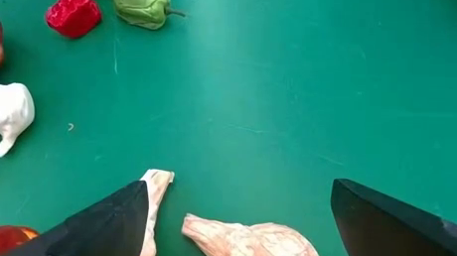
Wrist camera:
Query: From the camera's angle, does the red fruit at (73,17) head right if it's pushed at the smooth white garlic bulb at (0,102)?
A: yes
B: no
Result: B
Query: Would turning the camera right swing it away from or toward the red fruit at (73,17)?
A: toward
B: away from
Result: B
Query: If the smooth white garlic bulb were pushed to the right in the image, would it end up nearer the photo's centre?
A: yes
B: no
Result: A
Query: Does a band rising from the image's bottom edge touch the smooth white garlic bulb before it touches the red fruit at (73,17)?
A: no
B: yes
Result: B
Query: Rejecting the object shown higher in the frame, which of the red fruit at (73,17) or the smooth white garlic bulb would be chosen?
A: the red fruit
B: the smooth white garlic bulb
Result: B
